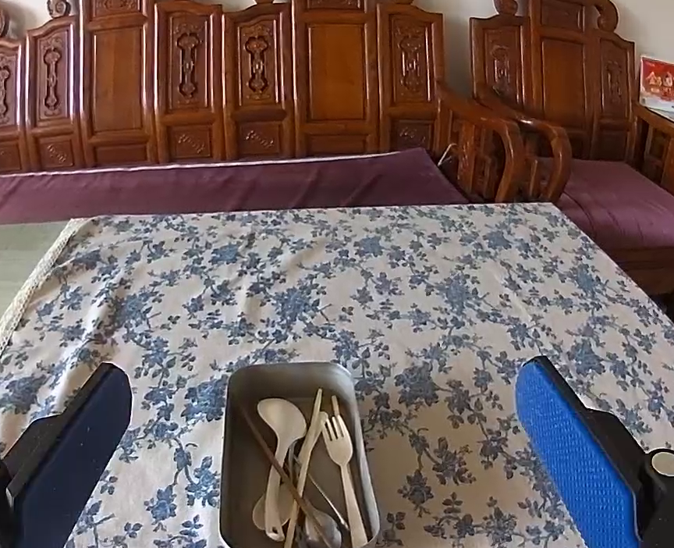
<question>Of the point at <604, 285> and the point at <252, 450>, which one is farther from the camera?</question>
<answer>point at <604, 285></answer>
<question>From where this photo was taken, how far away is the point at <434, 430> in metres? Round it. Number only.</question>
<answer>0.47</answer>
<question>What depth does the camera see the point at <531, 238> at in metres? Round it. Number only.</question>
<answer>0.82</answer>
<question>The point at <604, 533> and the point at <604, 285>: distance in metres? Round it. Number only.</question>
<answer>0.74</answer>
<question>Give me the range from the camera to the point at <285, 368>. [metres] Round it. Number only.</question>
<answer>0.48</answer>
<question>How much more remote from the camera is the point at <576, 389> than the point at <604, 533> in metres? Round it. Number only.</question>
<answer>0.44</answer>
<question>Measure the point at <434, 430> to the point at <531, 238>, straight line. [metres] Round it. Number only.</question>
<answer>0.48</answer>
